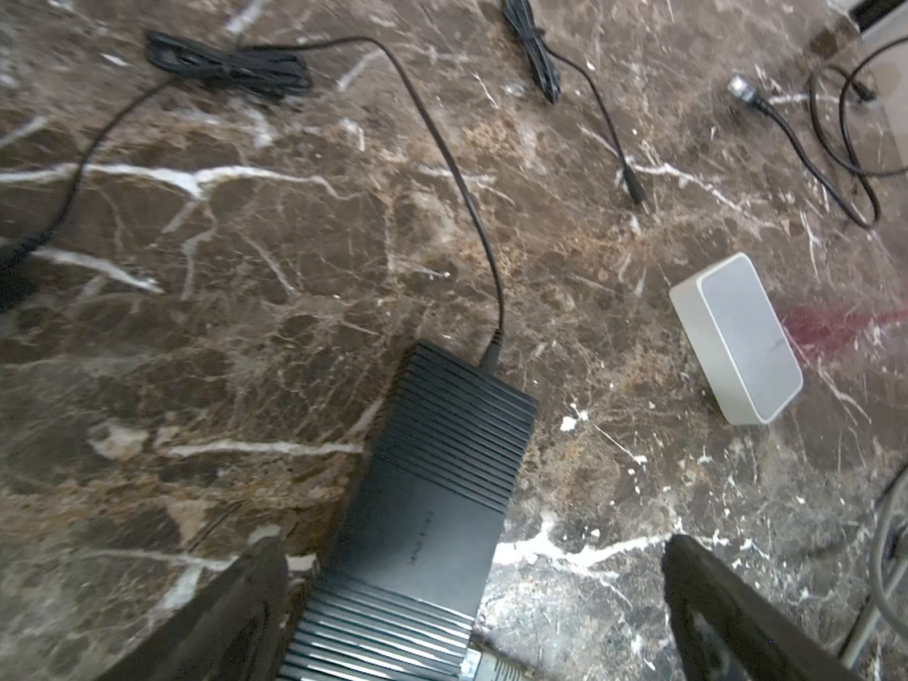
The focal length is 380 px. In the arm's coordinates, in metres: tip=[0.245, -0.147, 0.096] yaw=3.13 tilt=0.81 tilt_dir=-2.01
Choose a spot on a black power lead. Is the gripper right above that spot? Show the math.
Black power lead: at (533, 46)
Spot straight below the gripper: (402, 522)
Error right in the image ~ 0.079 m
Error up in the image ~ 0.268 m
Image right, in the arm's axes = (cos(yaw), sin(yaw)) = (cos(3.13), sin(3.13)) = (-1.000, 0.012)
Image up, in the arm's axes = (-sin(yaw), cos(yaw)) = (-0.012, -1.000)
Move = error right * image right + error up * image up = 0.079 * (-1.000, 0.012) + 0.268 * (-0.012, -1.000) = (-0.082, -0.267) m
New position = tip + move = (0.245, -0.147) + (-0.082, -0.267) = (0.163, -0.414) m
Distance to move = sqrt((-0.082)**2 + (-0.267)**2) = 0.279 m
Lined up (within 0.02 m)? 0.279 >= 0.02, so no
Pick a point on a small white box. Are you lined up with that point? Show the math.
Small white box: at (723, 307)
Spot straight below the gripper: (402, 522)
Error right in the image ~ 0.219 m
Error up in the image ~ 0.113 m
Image right, in the arm's axes = (cos(yaw), sin(yaw)) = (cos(3.13), sin(3.13)) = (-1.000, 0.012)
Image up, in the arm's axes = (-sin(yaw), cos(yaw)) = (-0.012, -1.000)
Move = error right * image right + error up * image up = 0.219 * (-1.000, 0.012) + 0.113 * (-0.012, -1.000) = (-0.220, -0.110) m
New position = tip + move = (0.245, -0.147) + (-0.220, -0.110) = (0.025, -0.257) m
Distance to move = sqrt((-0.220)**2 + (-0.110)**2) = 0.246 m
Lined up (within 0.02 m)? 0.246 >= 0.02, so no
